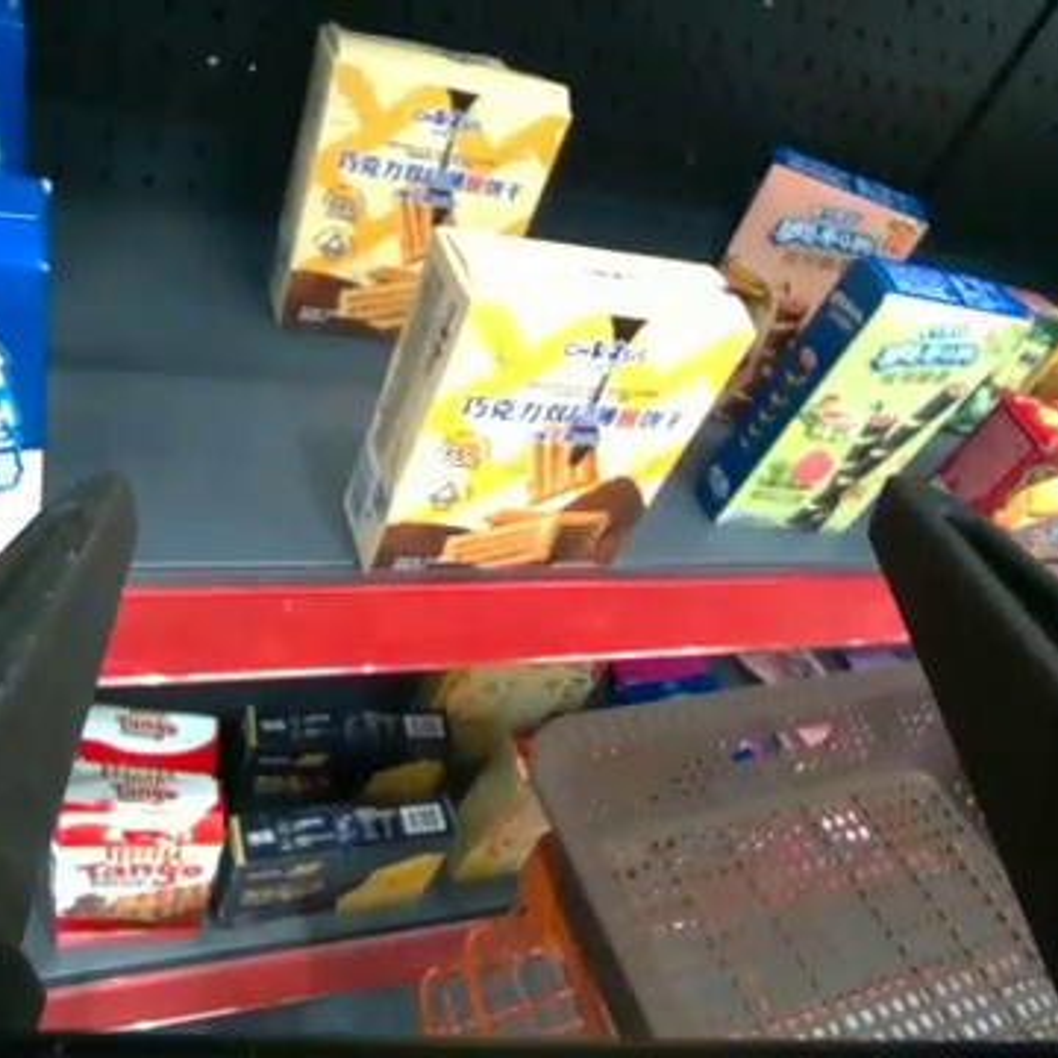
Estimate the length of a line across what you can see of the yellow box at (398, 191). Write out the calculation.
Actual size ≈ 12.2 cm
Edges: (292, 170), (531, 218)
Size in pixels = √((531 − 292)² + (218 − 170)²) = 244 px
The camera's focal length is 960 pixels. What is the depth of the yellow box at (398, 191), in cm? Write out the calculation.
Depth = focal length × actual size / size in pixels = 960 × 12.2 / 244 = 48.0 cm
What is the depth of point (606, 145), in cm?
59.9
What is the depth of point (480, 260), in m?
0.314
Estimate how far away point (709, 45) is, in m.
0.569
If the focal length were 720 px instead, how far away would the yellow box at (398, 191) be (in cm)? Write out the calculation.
Depth = focal length × actual size / size in pixels = 720 × 12.2 / 244 = 36.0 cm
